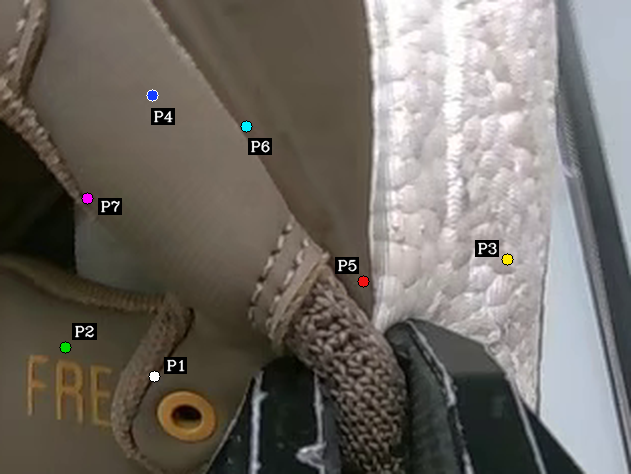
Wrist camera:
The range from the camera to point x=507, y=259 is 0.110 m.
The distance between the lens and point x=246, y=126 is 0.087 m.
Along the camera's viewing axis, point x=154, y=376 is 0.100 m out.
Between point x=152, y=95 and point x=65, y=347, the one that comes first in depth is point x=152, y=95.
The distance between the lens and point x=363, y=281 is 0.091 m.
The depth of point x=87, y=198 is 0.088 m.
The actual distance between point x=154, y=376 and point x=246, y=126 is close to 0.036 m.
